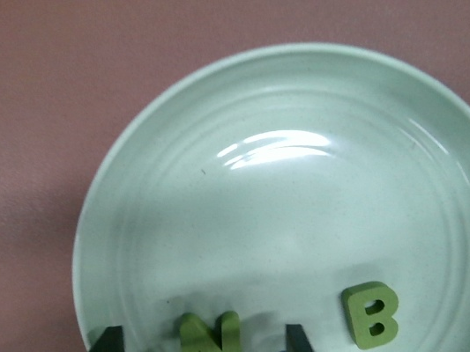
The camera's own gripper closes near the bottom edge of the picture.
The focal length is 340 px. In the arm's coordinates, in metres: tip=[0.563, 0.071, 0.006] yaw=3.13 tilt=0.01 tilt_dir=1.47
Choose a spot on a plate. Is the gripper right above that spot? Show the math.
Plate: at (298, 173)
Spot straight below the gripper: (204, 336)
Gap right in the picture: about 0.045 m
Gap up in the picture: about 0.078 m
Picture right, in the arm's axes = (cos(yaw), sin(yaw)) = (cos(3.13), sin(3.13)) = (-1.000, 0.012)
Picture up, in the arm's axes = (-sin(yaw), cos(yaw)) = (-0.012, -1.000)
Move = gap right * picture right + gap up * picture up = 0.045 * (-1.000, 0.012) + 0.078 * (-0.012, -1.000) = (-0.046, -0.077) m
Target = tip + move = (0.563, 0.071) + (-0.046, -0.077) = (0.517, -0.006) m
Length of the move = sqrt((-0.046)^2 + (-0.077)^2) = 0.090 m
Lined up (within 0.02 m)? 0.090 >= 0.02, so no
